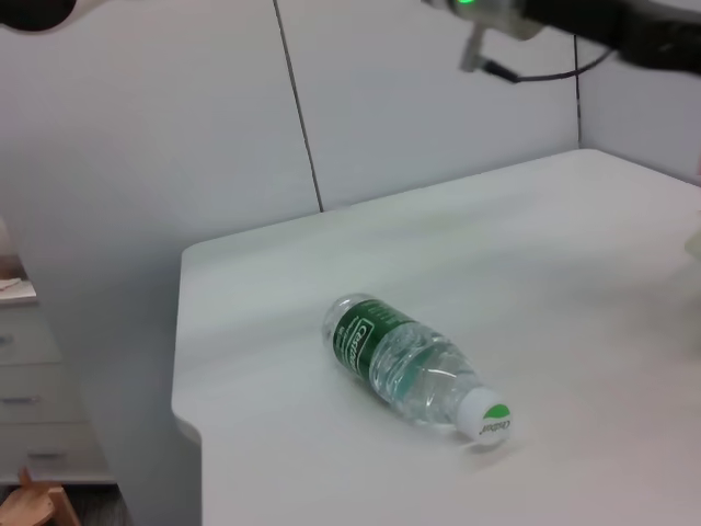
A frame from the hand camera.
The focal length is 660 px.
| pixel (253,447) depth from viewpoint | 474mm. |
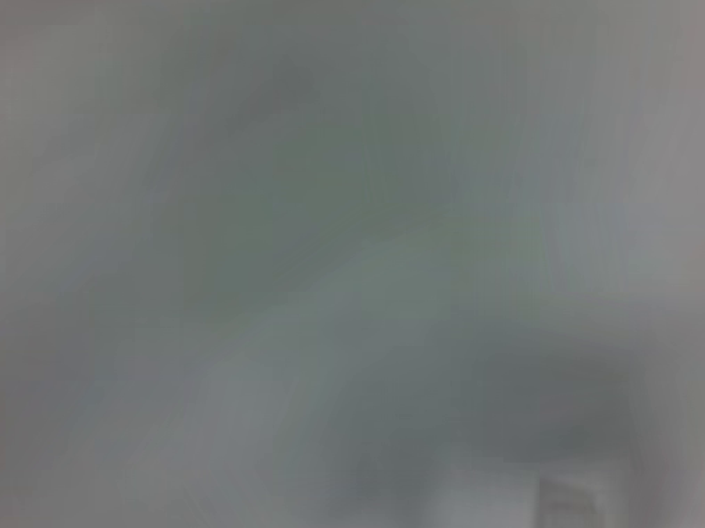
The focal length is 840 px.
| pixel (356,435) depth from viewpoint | 226mm. |
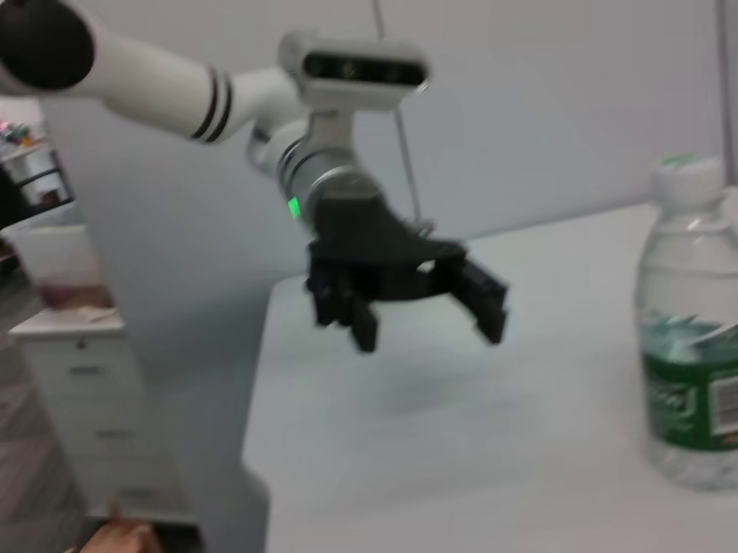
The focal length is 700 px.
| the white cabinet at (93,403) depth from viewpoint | 1624mm. |
